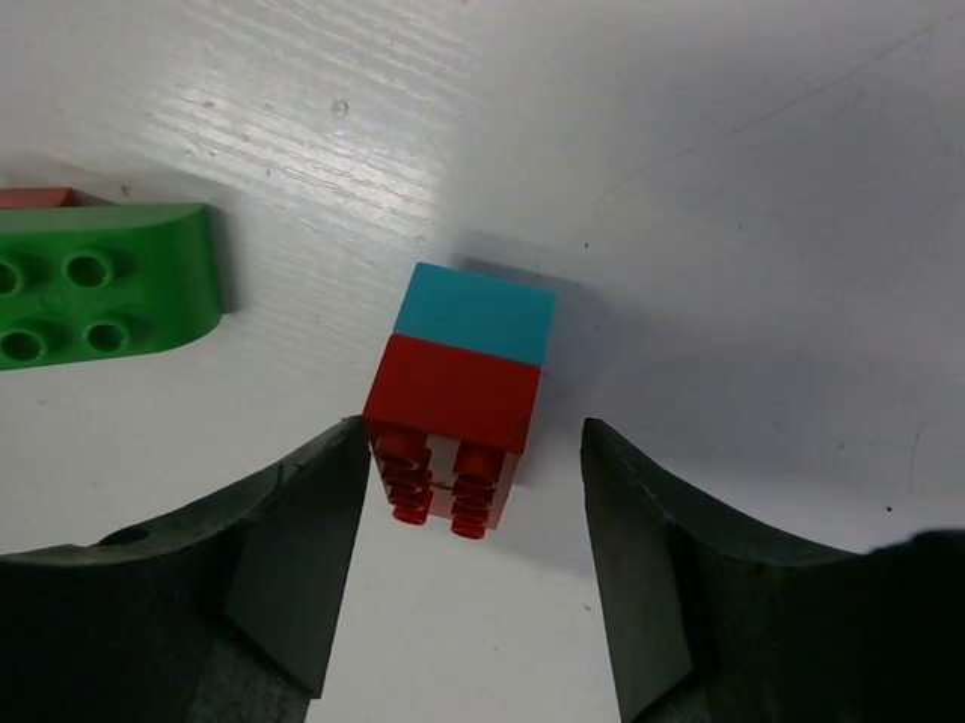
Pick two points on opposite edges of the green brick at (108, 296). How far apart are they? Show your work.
True span ~ 3.4 cm
Edges: (104, 207), (111, 356)
Span in the image = sqrt((111 - 104)**2 + (356 - 207)**2) = 149 px
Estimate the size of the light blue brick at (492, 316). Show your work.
True span ~ 3.2 cm
Edges: (404, 296), (550, 329)
Span in the image = sqrt((550 - 404)**2 + (329 - 296)**2) = 150 px
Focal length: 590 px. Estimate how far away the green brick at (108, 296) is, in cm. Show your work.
Distance from the camera = focal length * true span / span in the image = 590 * 3.4 / 149 = 13.5 cm
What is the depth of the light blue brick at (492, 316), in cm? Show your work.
Distance from the camera = focal length * true span / span in the image = 590 * 3.2 / 150 = 12.6 cm
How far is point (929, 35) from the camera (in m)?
0.11
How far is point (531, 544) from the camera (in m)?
0.19
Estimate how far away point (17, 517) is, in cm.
22.0
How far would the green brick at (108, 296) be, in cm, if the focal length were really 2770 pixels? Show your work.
Distance from the camera = focal length * true span / span in the image = 2770 * 3.4 / 149 = 63.2 cm
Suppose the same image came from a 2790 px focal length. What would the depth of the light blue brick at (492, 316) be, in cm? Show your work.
Distance from the camera = focal length * true span / span in the image = 2790 * 3.2 / 150 = 59.5 cm
